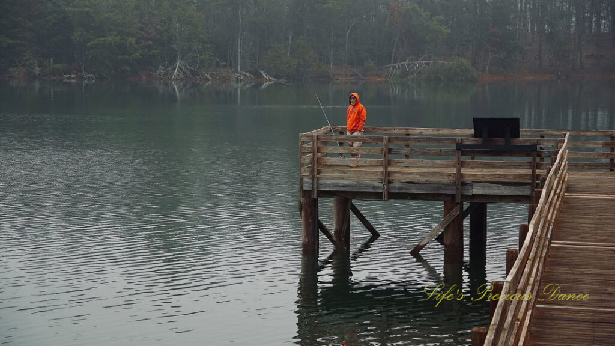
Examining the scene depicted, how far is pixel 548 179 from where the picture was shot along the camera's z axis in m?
14.3

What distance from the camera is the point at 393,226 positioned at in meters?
25.4

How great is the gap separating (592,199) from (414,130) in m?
7.00

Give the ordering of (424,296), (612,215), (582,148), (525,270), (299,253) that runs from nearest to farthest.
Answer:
1. (525,270)
2. (612,215)
3. (424,296)
4. (299,253)
5. (582,148)

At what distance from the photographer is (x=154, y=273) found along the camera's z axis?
66.0 feet

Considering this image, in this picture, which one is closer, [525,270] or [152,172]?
[525,270]

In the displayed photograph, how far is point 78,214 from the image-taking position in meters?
26.9

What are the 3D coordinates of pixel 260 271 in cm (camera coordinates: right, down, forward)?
(-106, 225, 2038)

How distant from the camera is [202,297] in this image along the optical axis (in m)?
18.2

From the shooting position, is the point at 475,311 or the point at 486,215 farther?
the point at 486,215

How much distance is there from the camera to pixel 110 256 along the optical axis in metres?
21.5

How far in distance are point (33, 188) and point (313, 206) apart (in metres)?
14.4

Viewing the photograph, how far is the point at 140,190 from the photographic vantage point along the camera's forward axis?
3177cm

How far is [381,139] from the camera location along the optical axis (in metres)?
20.5

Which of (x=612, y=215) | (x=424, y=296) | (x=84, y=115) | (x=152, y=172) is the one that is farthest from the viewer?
(x=84, y=115)

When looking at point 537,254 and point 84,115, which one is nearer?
point 537,254

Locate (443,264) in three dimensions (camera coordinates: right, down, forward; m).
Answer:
(3.23, 2.17, 21.19)

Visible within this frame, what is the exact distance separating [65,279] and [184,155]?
23722 millimetres

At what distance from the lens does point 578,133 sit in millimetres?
22141

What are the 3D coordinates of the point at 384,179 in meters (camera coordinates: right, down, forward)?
(1.75, 0.16, 20.27)

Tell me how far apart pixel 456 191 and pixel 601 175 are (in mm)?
3489

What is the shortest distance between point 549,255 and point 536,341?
10.4ft

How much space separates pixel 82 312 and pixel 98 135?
36244mm
